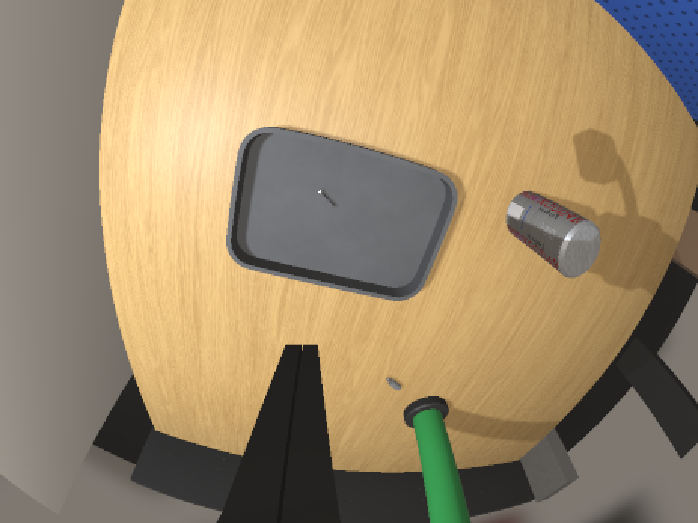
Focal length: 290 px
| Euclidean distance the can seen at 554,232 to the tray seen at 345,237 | 23.6 cm |
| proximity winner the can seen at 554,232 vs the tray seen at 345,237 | the can |
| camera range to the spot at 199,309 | 39.1 cm |
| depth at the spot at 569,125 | 29.0 cm |
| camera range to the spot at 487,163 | 31.5 cm |
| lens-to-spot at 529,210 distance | 29.5 cm |
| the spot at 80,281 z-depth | 43.9 cm |
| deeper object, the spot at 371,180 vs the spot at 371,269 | the spot at 371,269 |
